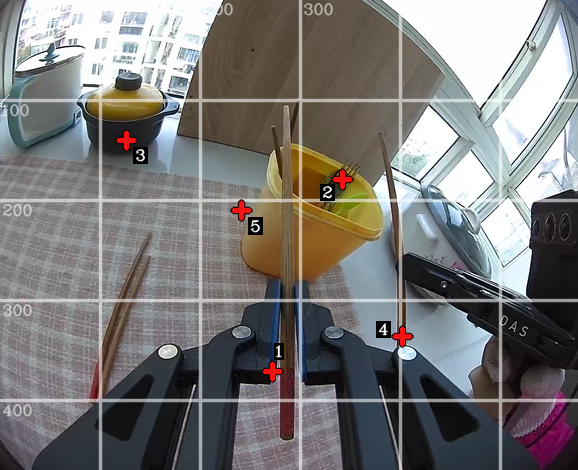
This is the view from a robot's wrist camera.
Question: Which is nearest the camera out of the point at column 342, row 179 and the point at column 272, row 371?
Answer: point at column 272, row 371

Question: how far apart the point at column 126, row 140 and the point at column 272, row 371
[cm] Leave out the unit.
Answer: 39.4

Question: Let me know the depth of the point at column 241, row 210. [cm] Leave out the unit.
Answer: 36.9

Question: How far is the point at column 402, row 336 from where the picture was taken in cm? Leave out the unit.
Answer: 15.0

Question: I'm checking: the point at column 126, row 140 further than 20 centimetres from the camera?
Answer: yes

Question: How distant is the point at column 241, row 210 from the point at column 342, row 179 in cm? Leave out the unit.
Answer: 16.3

